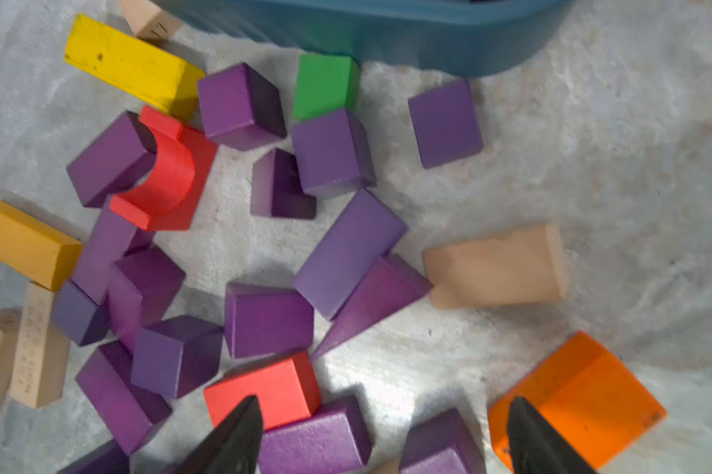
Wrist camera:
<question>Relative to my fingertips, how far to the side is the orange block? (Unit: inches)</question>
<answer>right by 2.9 inches</answer>
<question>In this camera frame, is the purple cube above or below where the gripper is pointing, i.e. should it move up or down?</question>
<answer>down</answer>
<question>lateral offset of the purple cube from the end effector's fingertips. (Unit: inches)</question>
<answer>right by 0.9 inches</answer>
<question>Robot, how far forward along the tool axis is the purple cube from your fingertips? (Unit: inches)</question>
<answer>around 0.8 inches</answer>
